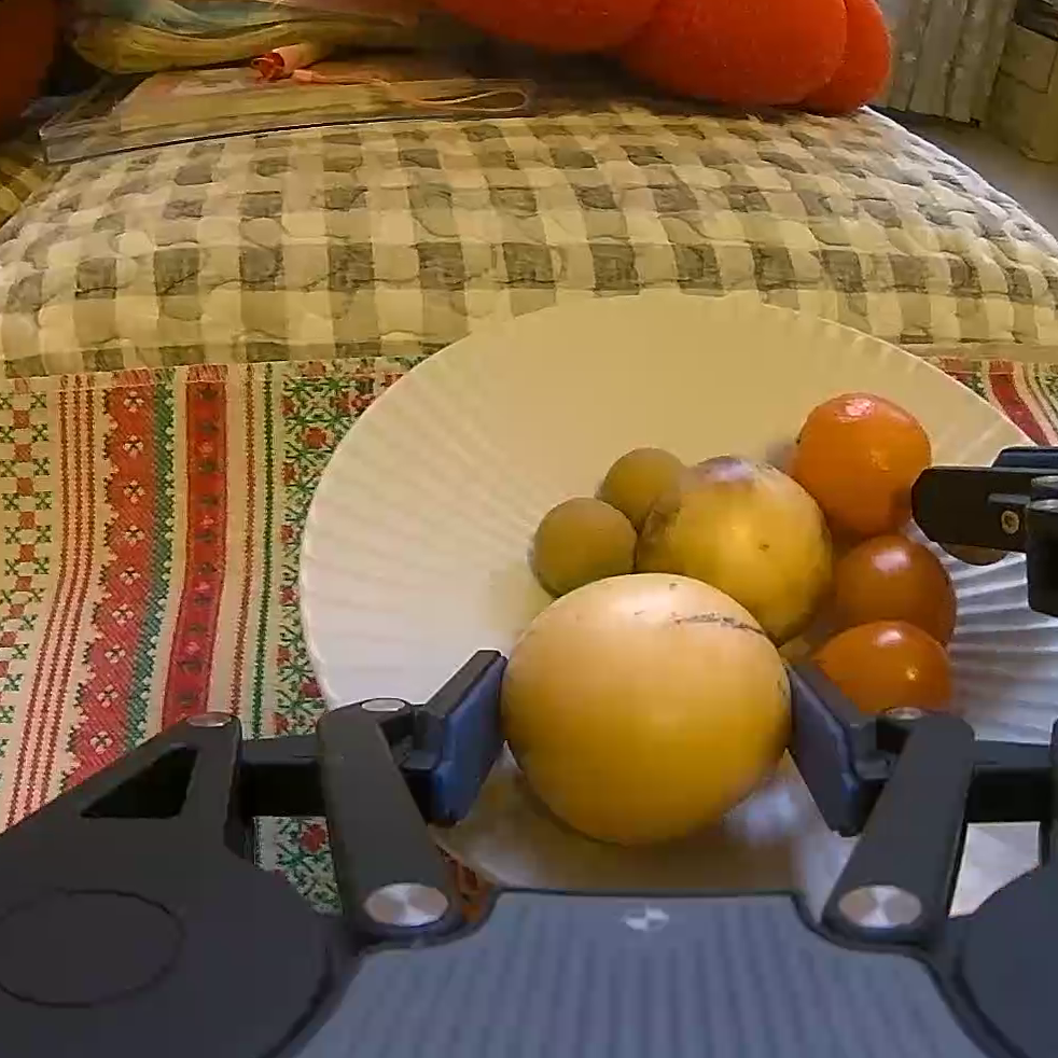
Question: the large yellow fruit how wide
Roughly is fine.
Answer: 5 centimetres

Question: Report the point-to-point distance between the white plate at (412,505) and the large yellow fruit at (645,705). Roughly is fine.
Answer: 11 centimetres

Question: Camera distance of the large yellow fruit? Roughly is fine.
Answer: 12 centimetres

